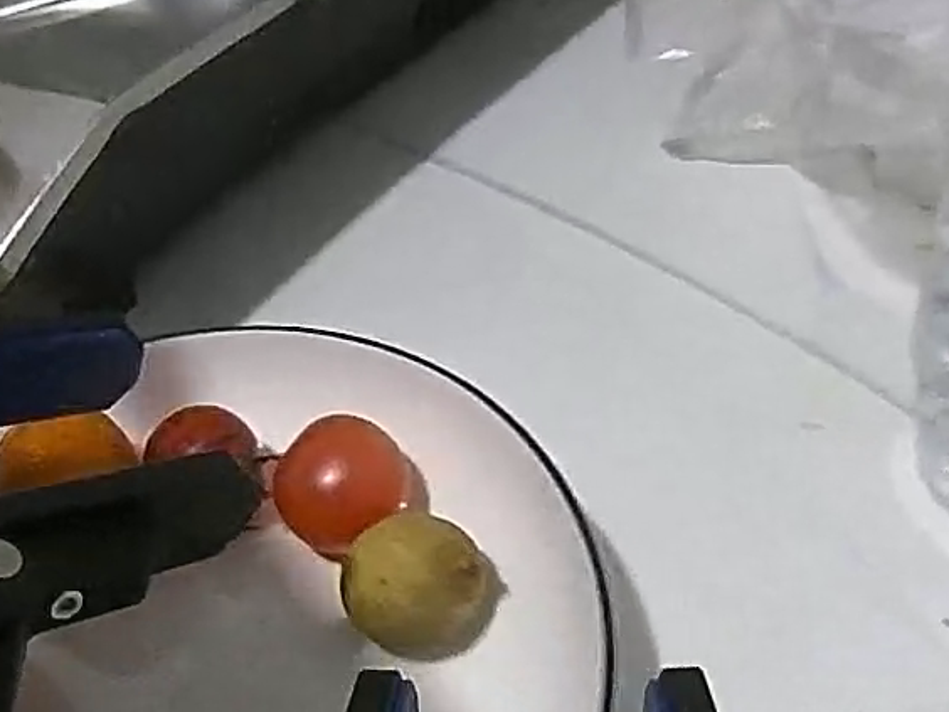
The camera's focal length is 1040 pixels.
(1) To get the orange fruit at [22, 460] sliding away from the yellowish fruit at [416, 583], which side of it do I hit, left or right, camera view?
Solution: Right
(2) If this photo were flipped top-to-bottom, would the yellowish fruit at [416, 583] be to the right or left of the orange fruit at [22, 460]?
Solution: Right
